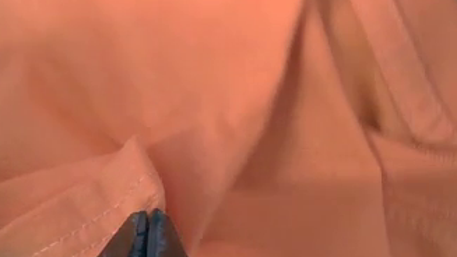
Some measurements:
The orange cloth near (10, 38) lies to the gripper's left.
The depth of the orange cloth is 7.8 inches.
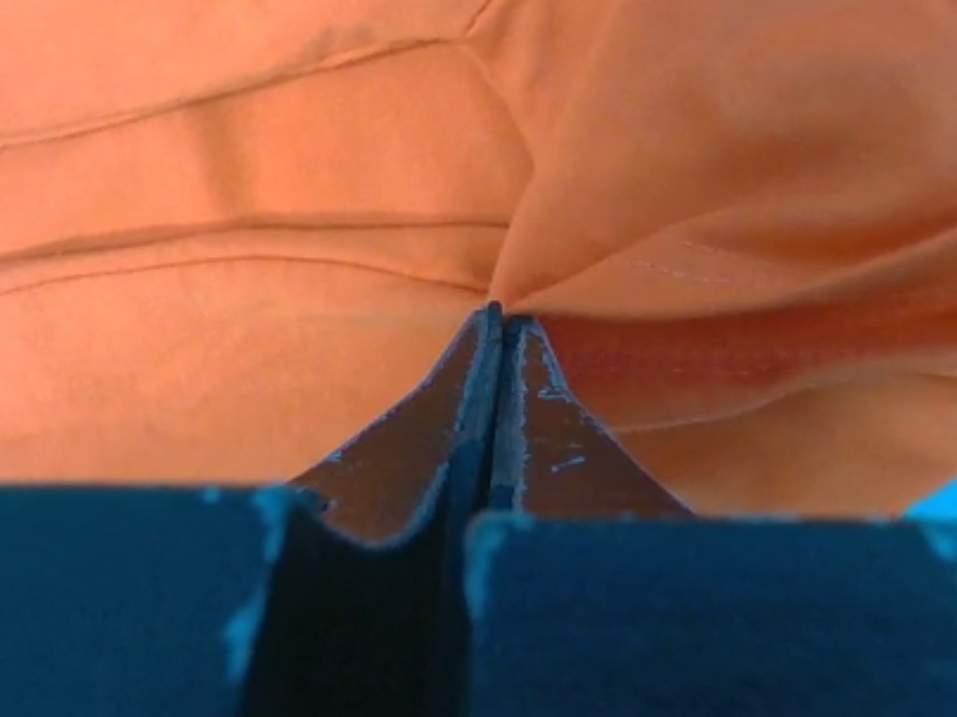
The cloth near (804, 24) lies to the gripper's right.
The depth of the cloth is 6.6 inches.
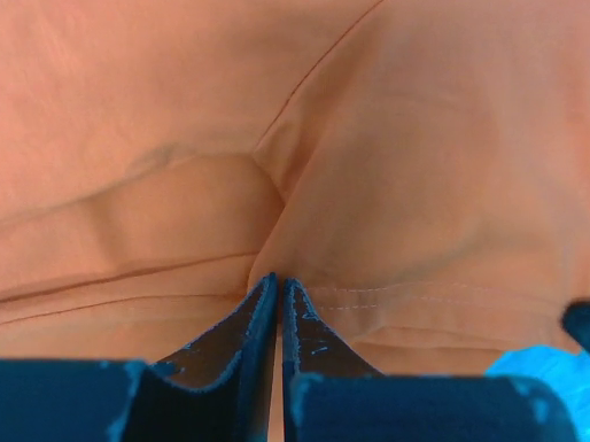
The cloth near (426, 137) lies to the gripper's right.
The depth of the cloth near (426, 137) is 5.8 inches.
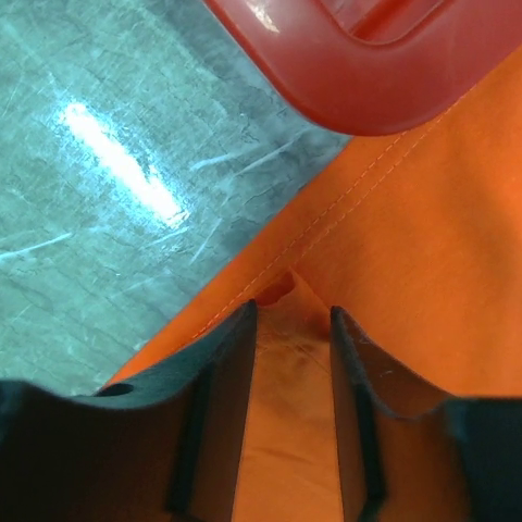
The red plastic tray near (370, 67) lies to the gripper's right.
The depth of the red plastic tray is 2.6 inches.
